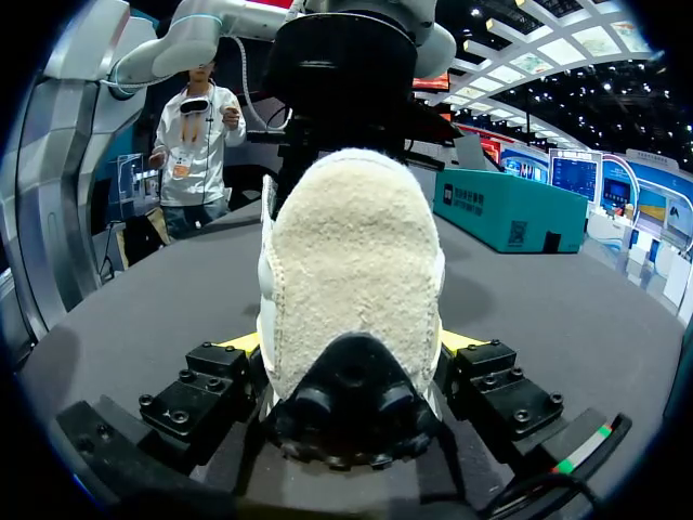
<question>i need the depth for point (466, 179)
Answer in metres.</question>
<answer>0.462 m</answer>
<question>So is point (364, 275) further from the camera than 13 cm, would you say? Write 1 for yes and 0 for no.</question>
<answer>0</answer>
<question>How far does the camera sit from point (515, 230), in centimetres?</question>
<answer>33.2 cm</answer>
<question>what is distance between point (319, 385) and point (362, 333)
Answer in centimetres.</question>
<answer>2.1 cm</answer>
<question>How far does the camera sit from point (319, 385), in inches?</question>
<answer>2.3 in</answer>
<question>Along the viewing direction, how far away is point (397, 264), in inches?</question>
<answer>2.9 in</answer>
